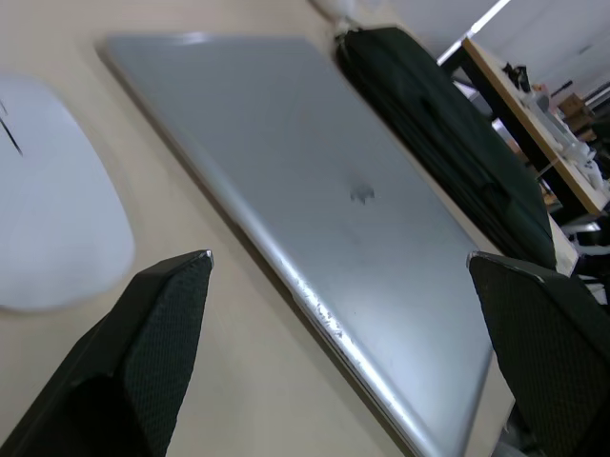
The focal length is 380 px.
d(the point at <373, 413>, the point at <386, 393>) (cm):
1.2
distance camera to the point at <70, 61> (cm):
19.9
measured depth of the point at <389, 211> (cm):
29.3
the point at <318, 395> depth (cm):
16.5
